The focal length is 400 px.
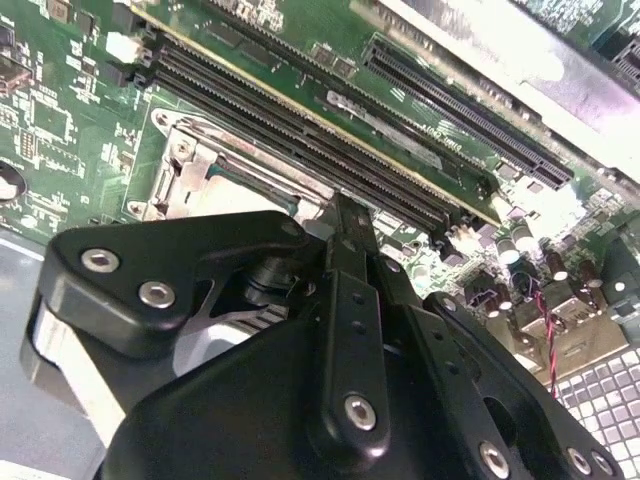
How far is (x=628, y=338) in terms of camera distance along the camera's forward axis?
0.17 meters

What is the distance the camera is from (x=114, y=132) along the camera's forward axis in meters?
0.17

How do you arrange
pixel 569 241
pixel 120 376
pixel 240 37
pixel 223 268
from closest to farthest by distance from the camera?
pixel 120 376 → pixel 223 268 → pixel 240 37 → pixel 569 241

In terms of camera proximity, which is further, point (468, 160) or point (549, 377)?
point (549, 377)

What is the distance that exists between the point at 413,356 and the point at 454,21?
2.63 inches

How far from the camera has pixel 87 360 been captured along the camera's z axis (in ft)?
0.21

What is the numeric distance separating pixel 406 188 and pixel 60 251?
0.13 meters

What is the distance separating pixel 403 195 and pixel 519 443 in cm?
10.4

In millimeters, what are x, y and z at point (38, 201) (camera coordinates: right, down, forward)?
(-149, -19, 208)

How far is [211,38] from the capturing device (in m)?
0.12

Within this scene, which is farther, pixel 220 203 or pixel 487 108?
pixel 220 203

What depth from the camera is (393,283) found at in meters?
0.12

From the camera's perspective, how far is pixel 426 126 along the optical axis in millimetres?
153

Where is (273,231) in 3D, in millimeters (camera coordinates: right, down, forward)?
(-12, -2, 109)

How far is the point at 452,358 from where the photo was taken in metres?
0.09

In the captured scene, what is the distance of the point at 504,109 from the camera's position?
0.244ft

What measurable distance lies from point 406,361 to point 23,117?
0.633ft

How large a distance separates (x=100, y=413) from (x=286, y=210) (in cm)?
12.5

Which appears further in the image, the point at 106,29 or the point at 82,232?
the point at 106,29

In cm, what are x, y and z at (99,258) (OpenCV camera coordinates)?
(-4.0, 0.4, 7.1)

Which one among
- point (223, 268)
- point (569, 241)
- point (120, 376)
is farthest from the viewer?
point (569, 241)

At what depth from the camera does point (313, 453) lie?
0.06 m

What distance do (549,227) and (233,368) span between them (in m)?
0.16
